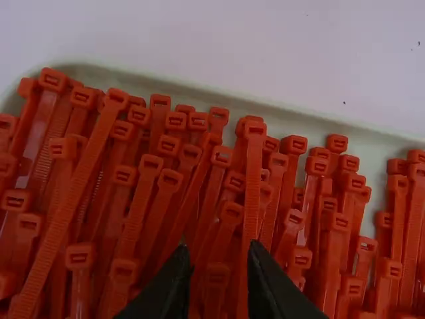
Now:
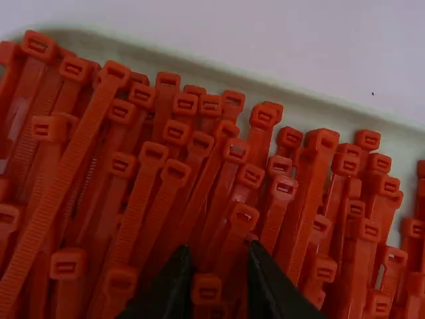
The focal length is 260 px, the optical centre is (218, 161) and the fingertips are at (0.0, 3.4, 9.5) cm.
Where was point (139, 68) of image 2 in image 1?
[137, 92]
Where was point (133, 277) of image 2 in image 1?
[134, 264]
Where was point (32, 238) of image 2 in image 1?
[51, 243]
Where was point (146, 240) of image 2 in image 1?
[147, 239]
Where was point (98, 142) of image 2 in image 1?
[104, 157]
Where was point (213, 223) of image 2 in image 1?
[205, 223]
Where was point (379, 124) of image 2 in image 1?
[347, 129]
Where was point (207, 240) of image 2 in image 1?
[200, 237]
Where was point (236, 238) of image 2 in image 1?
[226, 233]
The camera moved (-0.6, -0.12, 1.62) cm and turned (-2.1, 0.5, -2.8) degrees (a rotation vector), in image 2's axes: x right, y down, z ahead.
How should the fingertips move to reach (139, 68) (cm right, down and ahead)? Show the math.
In image 1: (137, 92)
Lens distortion: small
With the camera's turn undone = (137, 92) rotated by (2.1, -0.5, 2.8) degrees = (137, 77)
Shift in y = 77 - 68 = 9 px, too small to triangulate
Depth by eye ≈ 10.0 cm
Right of the camera = (x - centre x) * depth / focal length = (139 - 218) * 10.0 / 260 = -3.0 cm
Down from the camera = (y - centre y) * depth / focal length = (68 - 161) * 10.0 / 260 = -3.6 cm
Offset = (right, down, depth) - fingertips = (-3.0, -3.6, 10.0) - (0.0, 3.4, 9.5) = (-3.0, -7.0, 0.5) cm
Between the fingers? no
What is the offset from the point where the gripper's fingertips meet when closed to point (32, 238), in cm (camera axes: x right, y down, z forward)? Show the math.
In image 1: (51, 243)
Lens distortion: small
With the camera's turn undone = (51, 243) rotated by (2.1, -0.5, 2.8) degrees = (46, 225)
Shift in x = 46 - 32 = 14 px
Pixels from centre = 46 - 218 = -172 px
Depth = (focal length * move right - pixels from centre * move ahead) / shift = (260 * (-0.6) - (-172) * 1.62) / 14 = (-156 - (-278.64)) / 14 = 122.64 / 14 = 8.8 cm
Right of the camera = (x - centre x) * depth / focal length = (32 - 218) * 8.8 / 260 = -6.3 cm
Down from the camera = (y - centre y) * depth / focal length = (238 - 161) * 8.8 / 260 = 2.6 cm
Offset = (right, down, depth) - fingertips = (-6.3, 2.6, 8.8) - (0.0, 3.4, 9.5) = (-6.3, -0.8, -0.7) cm
Between the fingers? no
